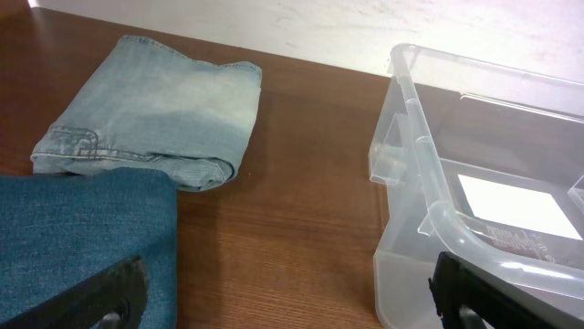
Q: Do I correct left or right to get aligned with the cloth at column 159, row 114?
1: left
2: right
A: 1: left
Q: Do I correct left or right to get aligned with the container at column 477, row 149?
1: right
2: left
A: 1: right
Q: From the fingertips, how far forward (along the gripper axis) is the cloth at column 159, row 114?
1: 22.4 cm
2: 33.1 cm
A: 1: 22.4 cm
